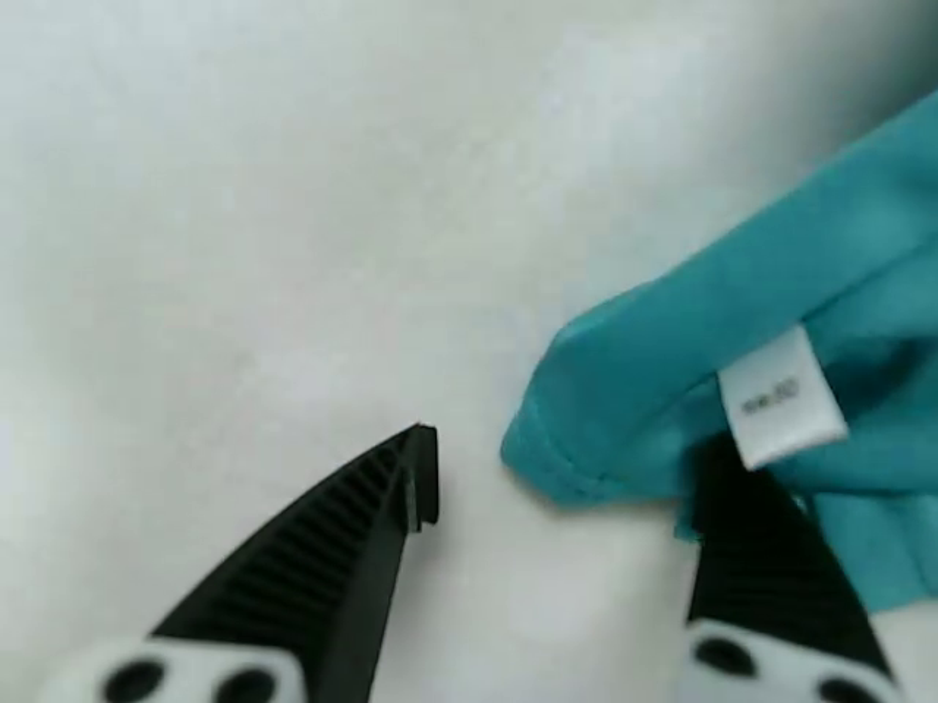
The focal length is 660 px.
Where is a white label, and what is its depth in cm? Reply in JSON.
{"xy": [780, 399], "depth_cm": 10.3}
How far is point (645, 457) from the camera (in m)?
0.123
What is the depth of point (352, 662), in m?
0.088
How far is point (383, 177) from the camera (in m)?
0.134
